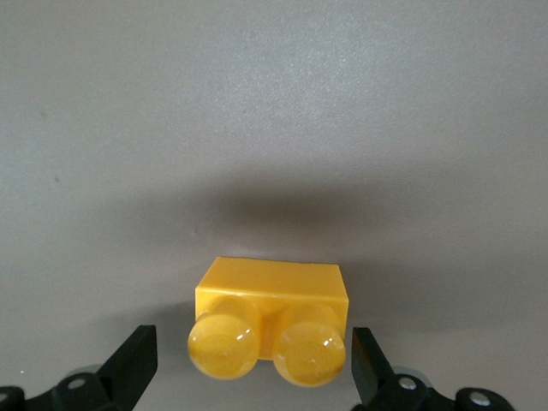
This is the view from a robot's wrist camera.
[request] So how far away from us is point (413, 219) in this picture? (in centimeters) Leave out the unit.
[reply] 15.8
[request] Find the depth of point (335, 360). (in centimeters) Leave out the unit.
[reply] 11.3
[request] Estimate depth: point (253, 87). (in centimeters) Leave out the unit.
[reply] 15.1
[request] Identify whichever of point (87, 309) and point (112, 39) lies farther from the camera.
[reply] point (87, 309)
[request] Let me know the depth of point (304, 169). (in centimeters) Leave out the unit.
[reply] 15.7
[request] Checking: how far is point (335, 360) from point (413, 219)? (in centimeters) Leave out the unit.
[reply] 8.0
